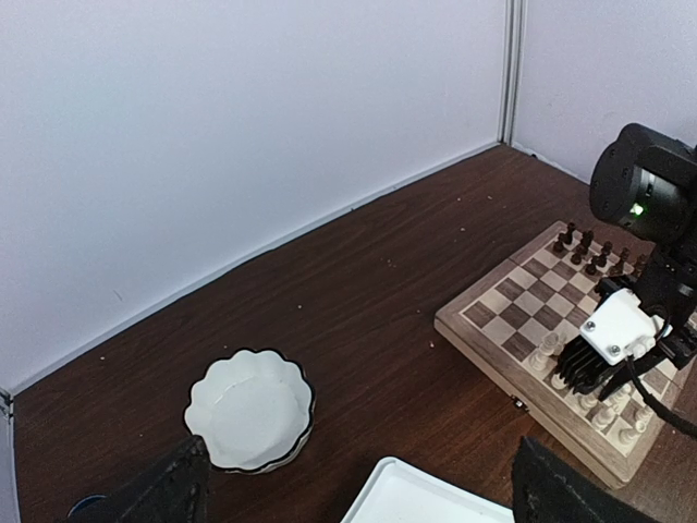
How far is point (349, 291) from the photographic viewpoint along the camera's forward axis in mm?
491

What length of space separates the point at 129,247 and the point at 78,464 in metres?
0.31

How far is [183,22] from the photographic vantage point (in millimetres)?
344

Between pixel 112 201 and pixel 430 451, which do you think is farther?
pixel 112 201

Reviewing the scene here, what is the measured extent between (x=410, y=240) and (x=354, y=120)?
221 mm

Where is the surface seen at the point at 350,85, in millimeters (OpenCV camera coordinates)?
(-13, -297, 532)

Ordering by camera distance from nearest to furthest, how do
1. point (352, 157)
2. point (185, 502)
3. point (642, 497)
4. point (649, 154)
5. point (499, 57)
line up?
1. point (185, 502)
2. point (649, 154)
3. point (642, 497)
4. point (352, 157)
5. point (499, 57)

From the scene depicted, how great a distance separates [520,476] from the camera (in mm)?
85

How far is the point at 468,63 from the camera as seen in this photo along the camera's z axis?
641 millimetres

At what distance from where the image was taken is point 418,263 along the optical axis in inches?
20.43

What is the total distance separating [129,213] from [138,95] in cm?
16.1

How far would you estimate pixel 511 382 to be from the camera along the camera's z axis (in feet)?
1.14

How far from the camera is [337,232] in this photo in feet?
1.92

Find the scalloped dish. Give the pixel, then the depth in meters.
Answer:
[249,410], 0.367 meters

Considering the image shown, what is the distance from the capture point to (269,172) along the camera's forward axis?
1.763 feet

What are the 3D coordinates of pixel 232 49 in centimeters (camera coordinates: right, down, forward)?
(-16.5, -29.2, 40.2)

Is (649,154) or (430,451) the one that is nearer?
(649,154)

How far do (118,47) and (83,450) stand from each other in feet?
1.62
